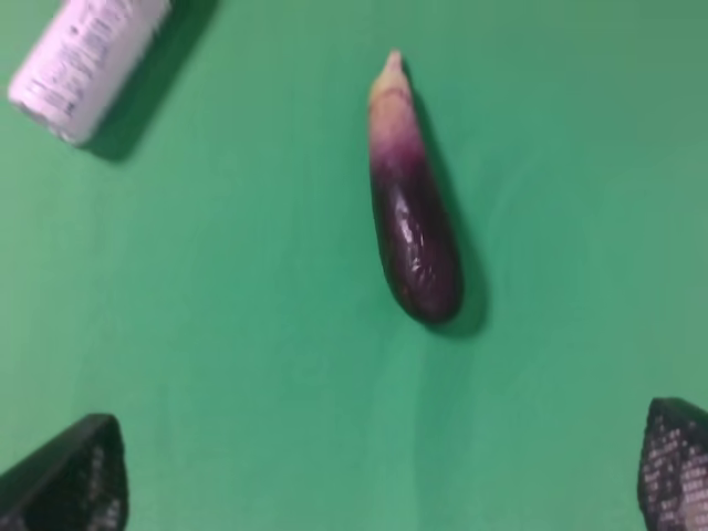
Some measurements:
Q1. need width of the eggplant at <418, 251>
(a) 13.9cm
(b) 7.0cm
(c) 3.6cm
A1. c

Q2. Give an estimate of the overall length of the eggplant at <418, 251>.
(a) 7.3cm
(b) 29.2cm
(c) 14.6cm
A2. c

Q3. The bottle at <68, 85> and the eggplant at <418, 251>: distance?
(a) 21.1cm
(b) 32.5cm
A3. a

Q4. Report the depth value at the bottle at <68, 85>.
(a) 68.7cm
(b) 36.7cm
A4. b

